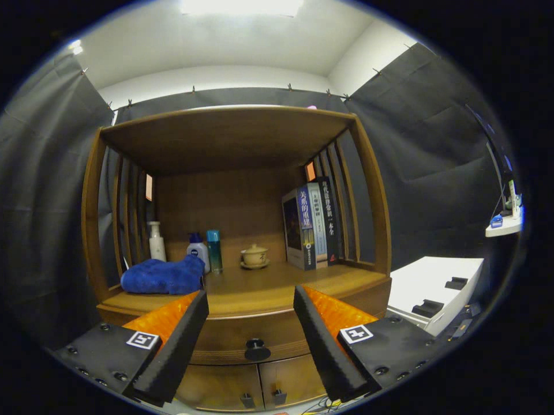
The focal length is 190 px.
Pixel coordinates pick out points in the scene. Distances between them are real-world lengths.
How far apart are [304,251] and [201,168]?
0.434 meters

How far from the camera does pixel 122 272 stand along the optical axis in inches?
10.51

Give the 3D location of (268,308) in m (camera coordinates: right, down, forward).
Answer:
(-0.007, 0.181, 0.252)

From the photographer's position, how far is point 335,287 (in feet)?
1.016

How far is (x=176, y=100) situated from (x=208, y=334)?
1508 mm

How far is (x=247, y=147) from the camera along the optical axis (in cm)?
47.7

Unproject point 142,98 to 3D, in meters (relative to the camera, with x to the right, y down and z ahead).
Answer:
(-1.066, -1.079, 0.971)

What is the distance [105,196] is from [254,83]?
1545 millimetres

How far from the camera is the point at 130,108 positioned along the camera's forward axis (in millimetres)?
874

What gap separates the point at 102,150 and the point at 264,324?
483 millimetres

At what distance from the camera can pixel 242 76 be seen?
127.7 cm

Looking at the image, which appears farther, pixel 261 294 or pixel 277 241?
pixel 277 241

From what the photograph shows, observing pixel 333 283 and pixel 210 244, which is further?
pixel 210 244

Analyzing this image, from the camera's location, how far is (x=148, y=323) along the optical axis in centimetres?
6.5

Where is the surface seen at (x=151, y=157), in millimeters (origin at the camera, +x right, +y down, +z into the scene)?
(-333, -159, 402)

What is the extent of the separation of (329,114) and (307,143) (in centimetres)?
15.0

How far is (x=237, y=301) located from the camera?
11.09 inches

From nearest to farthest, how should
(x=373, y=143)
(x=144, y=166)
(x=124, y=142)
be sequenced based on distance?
(x=124, y=142) → (x=144, y=166) → (x=373, y=143)

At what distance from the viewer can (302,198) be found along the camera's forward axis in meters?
0.488

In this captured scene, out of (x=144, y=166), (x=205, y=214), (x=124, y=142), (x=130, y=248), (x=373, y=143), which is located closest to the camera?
(x=124, y=142)

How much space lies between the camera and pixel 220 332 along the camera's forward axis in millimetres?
218

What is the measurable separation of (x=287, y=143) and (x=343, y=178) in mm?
184
